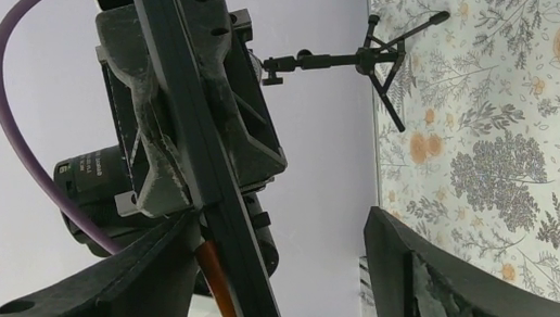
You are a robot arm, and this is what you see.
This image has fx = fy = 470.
the spot at pixel (379, 175) camera distance: 79.0 cm
far object the spot at pixel (322, 100) vs the spot at pixel (498, 201): the spot at pixel (322, 100)
camera depth of the spot at pixel (429, 114): 62.8 cm
